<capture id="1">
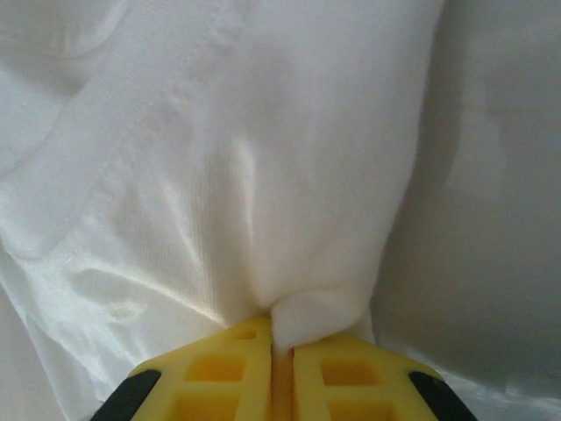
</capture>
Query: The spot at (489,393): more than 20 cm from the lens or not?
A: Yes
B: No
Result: B
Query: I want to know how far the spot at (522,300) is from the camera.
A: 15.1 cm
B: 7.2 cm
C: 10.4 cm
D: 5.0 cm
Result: B
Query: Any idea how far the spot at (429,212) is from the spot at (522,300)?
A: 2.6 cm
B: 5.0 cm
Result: A
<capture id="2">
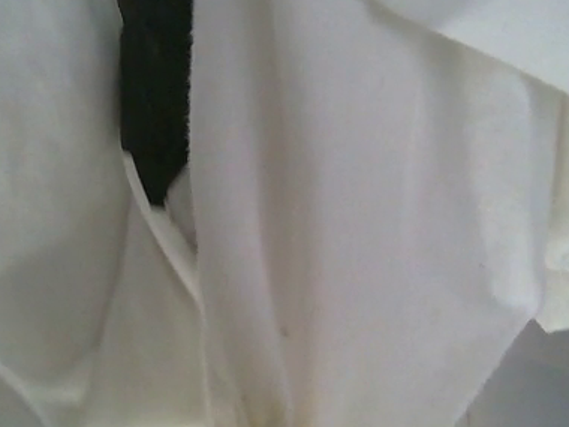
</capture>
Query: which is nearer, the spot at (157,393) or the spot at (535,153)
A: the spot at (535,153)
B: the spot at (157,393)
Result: B
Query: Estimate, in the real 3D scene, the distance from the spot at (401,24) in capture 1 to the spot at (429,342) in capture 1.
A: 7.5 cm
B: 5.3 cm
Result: A
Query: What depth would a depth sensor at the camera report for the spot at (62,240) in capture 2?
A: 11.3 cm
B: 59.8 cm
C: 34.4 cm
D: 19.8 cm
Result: A
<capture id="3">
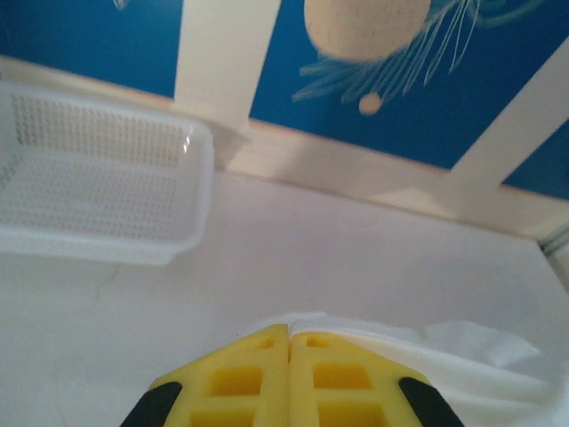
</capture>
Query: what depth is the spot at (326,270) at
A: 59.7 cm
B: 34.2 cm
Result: A
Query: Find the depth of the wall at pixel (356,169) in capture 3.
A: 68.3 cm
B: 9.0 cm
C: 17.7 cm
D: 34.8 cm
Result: A
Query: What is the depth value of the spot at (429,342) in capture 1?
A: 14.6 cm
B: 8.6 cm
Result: B
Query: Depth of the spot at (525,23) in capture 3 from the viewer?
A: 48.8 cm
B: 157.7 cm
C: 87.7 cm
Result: A
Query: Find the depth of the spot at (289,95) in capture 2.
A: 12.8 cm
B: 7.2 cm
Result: A
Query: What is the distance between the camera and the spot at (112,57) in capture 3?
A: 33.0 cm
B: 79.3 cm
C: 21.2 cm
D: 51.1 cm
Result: D
